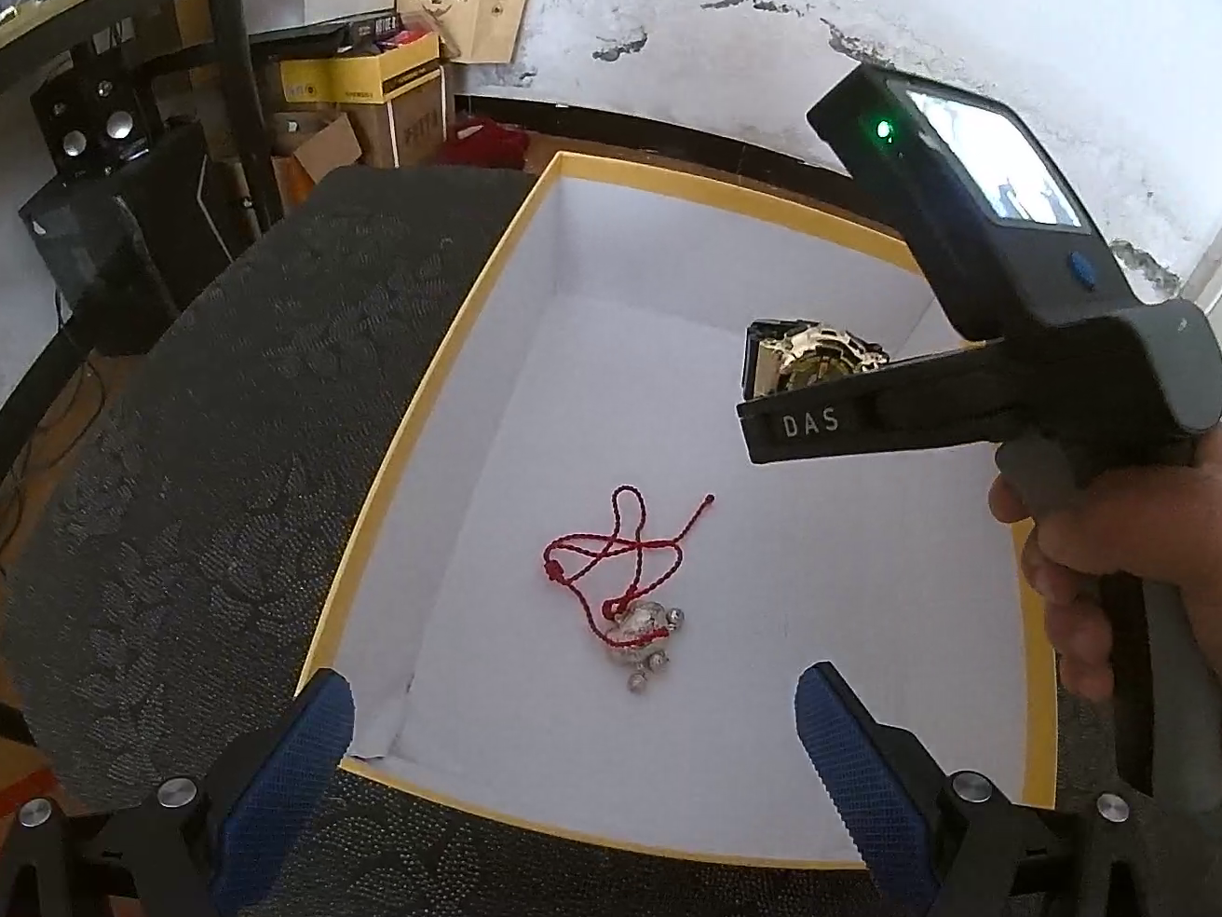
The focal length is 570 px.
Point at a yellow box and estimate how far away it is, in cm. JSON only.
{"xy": [351, 77], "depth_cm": 85.5}
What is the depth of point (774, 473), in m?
0.303
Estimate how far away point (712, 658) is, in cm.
25.0
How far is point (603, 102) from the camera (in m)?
1.285
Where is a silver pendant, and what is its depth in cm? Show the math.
Pixel: (641, 621)
Edges: (609, 632), (667, 654)
Apparent size = √((667 - 609)² + (654 - 632)²) = 62 px
Physical size ≈ 2.8 cm
Depth = focal length × physical size / apparent size = 570 × 2.8 / 62 = 25.7 cm
